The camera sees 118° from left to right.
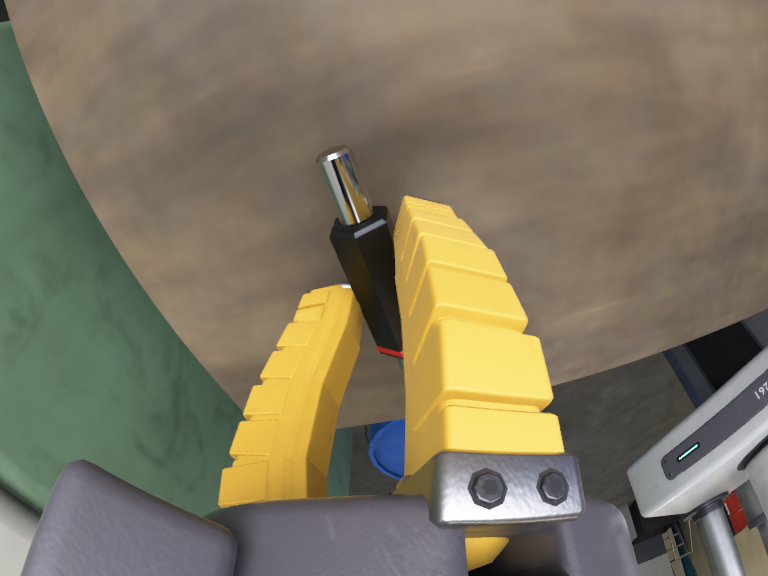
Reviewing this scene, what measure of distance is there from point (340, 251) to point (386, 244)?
0.016 m

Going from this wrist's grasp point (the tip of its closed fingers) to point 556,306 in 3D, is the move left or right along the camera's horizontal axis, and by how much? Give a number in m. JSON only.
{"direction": "right", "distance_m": 0.088}

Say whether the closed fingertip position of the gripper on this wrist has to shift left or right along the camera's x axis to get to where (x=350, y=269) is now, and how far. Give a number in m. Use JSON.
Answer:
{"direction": "left", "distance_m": 0.018}

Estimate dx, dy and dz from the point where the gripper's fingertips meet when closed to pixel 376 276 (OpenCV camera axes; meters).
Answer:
(-0.009, -0.004, -0.015)

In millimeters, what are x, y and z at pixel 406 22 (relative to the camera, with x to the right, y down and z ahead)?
(8, -96, 112)

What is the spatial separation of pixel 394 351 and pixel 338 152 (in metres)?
0.080

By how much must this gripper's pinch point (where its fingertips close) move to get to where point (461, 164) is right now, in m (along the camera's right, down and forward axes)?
(0.026, -0.051, 0.004)

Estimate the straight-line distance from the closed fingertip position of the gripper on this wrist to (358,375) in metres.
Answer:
0.099

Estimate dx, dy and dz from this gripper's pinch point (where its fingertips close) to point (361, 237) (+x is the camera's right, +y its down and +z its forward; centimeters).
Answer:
(-1.3, -1.6, -2.4)

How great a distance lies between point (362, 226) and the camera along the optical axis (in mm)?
118

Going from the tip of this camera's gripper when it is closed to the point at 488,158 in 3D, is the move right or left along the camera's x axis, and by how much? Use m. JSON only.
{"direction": "right", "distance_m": 0.037}

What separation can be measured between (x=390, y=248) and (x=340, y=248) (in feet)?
0.054

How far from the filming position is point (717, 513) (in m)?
0.336

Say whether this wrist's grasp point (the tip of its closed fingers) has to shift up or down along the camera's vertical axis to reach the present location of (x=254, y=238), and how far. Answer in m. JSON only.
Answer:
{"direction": "up", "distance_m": 0.023}

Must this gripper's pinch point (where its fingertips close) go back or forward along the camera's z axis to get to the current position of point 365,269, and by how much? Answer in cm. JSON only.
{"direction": "back", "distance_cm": 1.8}

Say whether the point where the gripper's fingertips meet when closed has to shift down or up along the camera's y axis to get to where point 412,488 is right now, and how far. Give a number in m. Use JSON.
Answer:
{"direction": "down", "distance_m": 0.025}

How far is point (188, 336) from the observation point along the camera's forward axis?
0.206 m

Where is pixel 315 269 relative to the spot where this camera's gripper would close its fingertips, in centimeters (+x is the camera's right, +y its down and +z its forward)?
(-3.9, -0.9, 3.6)

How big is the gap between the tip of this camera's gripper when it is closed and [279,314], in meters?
0.083

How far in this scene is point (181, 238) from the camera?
16.6cm
